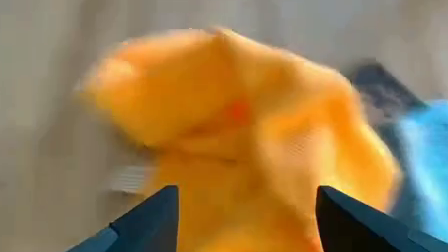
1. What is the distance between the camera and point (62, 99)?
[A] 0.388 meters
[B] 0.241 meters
[B]
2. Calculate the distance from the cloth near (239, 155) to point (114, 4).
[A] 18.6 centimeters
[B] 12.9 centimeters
[A]
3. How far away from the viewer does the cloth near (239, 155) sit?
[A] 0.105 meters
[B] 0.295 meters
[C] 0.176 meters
[C]
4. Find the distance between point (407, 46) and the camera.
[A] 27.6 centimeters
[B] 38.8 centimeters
[A]
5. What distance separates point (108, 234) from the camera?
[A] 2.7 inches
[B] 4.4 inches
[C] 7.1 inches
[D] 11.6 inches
[A]
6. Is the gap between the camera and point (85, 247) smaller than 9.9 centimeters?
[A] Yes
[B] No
[A]
